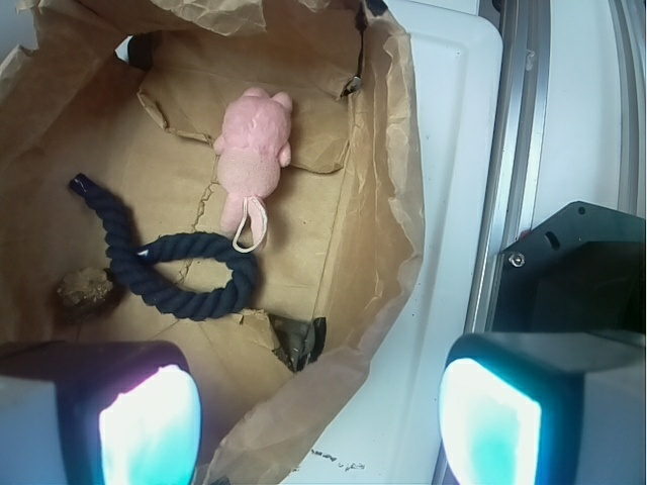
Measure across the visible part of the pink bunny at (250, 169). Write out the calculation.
Real size ≈ 3.7 cm
Edge pixels: (217, 169), (280, 170)
Size in the image = √((280 − 217)² + (170 − 169)²) = 63 px
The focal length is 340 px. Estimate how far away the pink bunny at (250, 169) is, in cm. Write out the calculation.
Depth = focal length × real size ÷ size in the image = 340 × 3.7 ÷ 63 = 20.0 cm
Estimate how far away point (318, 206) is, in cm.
22.3
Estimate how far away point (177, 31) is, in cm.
20.8
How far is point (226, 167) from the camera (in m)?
0.19
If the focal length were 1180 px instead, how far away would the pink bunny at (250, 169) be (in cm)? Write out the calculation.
Depth = focal length × real size ÷ size in the image = 1180 × 3.7 ÷ 63 = 69.3 cm
